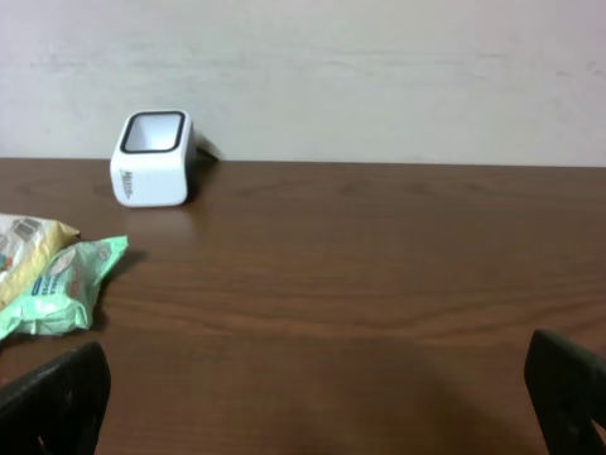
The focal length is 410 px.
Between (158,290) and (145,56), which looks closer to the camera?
(158,290)

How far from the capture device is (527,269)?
0.379 metres

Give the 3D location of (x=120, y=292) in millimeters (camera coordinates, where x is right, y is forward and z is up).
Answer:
(-165, 372, -59)

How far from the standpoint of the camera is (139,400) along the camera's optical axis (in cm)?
27.6

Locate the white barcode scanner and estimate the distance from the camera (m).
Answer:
(153, 159), 0.472 m

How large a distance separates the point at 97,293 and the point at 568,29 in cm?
59.4

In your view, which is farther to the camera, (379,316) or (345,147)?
(345,147)

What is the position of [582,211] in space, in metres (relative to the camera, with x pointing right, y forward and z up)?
(0.325, 0.466, 0.018)

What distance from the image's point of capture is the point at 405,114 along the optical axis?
0.557 meters

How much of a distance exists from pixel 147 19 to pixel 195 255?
32.9 cm

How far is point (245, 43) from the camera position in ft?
1.737

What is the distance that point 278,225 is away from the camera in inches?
18.15

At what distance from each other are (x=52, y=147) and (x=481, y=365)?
662mm

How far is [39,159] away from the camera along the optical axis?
64.9 cm

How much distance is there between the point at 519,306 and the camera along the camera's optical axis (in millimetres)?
339

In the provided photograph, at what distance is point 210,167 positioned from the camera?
0.602 m

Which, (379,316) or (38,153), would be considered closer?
(379,316)

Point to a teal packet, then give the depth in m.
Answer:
(58, 291), 0.315 m

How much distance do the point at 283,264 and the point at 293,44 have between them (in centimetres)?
29.9
